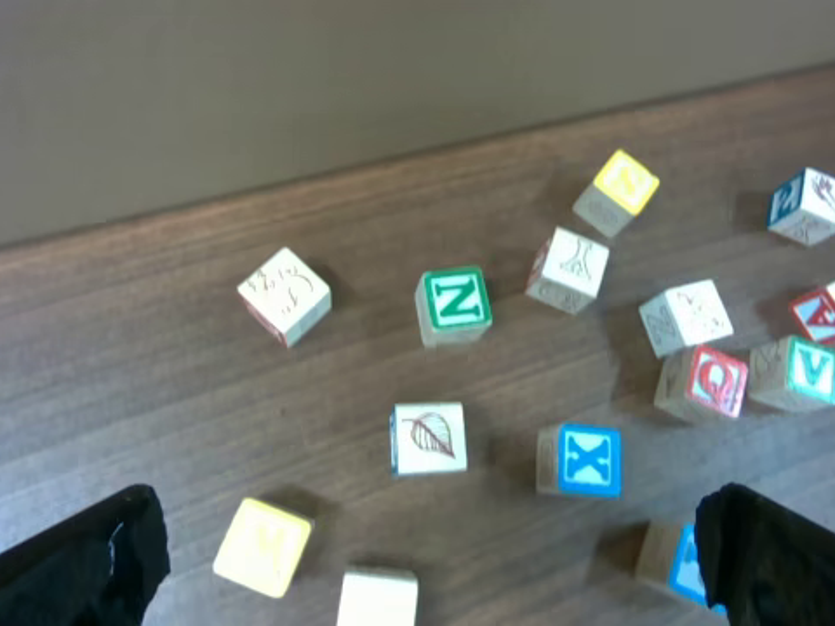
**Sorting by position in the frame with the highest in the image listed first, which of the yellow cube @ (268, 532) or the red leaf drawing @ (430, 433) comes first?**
The red leaf drawing

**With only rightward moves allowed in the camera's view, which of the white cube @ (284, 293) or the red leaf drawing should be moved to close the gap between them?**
The white cube

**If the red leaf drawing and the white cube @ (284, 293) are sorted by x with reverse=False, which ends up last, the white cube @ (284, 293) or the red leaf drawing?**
The red leaf drawing

